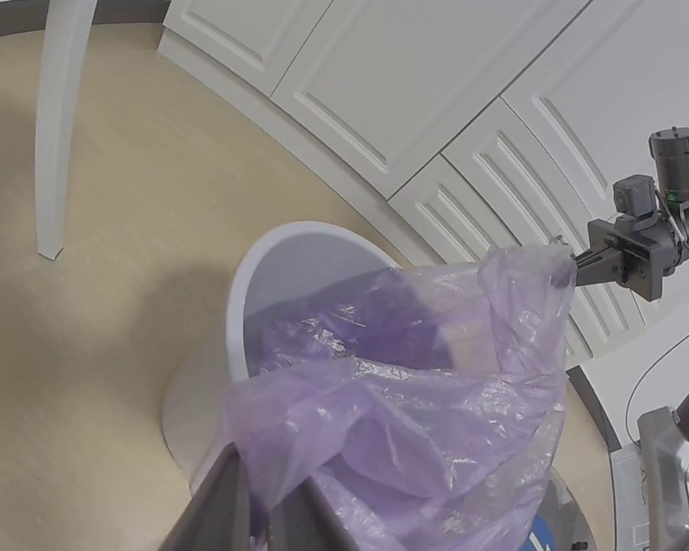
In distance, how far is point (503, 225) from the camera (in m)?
0.788

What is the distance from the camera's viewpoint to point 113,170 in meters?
0.420

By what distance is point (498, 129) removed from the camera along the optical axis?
67.0 centimetres

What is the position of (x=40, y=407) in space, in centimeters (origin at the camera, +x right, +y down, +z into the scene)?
(-29.3, 13.8, 21.1)

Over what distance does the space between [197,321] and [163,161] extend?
32.3 cm

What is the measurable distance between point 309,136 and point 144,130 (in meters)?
0.412

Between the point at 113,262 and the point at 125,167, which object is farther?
the point at 125,167

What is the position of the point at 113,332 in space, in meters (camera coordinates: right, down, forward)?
(-0.265, 0.069, 0.309)

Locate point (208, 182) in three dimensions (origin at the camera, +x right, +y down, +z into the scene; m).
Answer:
(-0.249, -0.179, 0.558)

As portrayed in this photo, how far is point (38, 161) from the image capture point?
0.194m

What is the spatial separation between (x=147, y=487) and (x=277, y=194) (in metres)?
0.593

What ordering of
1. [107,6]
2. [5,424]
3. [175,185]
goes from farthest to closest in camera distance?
[107,6]
[175,185]
[5,424]

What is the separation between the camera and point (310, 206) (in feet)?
2.448

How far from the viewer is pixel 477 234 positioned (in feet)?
2.703

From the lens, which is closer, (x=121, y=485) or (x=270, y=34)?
(x=121, y=485)

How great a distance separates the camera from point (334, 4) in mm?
592

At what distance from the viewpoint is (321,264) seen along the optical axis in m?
0.279

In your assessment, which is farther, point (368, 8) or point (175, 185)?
point (368, 8)

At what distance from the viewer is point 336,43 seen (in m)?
0.644

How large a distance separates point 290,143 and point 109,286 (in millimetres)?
629

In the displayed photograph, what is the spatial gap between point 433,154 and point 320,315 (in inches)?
24.17

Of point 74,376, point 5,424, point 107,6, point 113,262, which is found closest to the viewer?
point 5,424

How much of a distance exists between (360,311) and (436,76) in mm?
619
